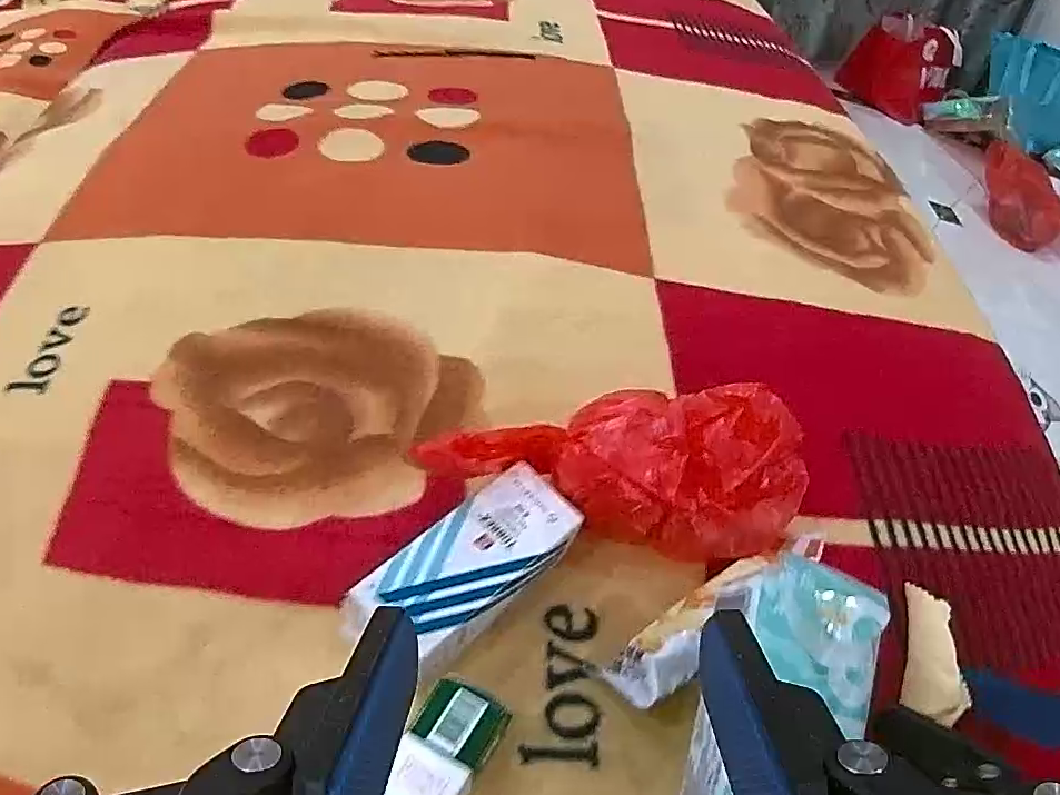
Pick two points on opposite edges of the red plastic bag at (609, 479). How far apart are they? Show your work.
Actual size ≈ 4.4 cm
Opposite edges: (605, 395), (613, 536)
Apparent size = √((613 − 605)² + (536 − 395)²) = 141 px
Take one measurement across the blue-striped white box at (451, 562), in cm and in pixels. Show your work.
Actual size ≈ 3.0 cm
Opposite edges: (424, 533), (498, 610)
Apparent size = √((498 − 424)² + (610 − 533)²) = 107 px
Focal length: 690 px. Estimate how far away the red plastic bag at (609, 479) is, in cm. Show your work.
Distance = focal length × actual size / apparent size = 690 × 4.4 / 141 = 21.5 cm
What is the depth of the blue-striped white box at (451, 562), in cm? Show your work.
Distance = focal length × actual size / apparent size = 690 × 3.0 / 107 = 19.3 cm
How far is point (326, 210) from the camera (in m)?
0.317
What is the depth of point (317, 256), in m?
0.296
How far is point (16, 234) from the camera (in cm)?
28.6
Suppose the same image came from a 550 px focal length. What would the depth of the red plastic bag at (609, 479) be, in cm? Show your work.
Distance = focal length × actual size / apparent size = 550 × 4.4 / 141 = 17.2 cm
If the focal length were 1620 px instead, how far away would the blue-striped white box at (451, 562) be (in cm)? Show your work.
Distance = focal length × actual size / apparent size = 1620 × 3.0 / 107 = 45.4 cm
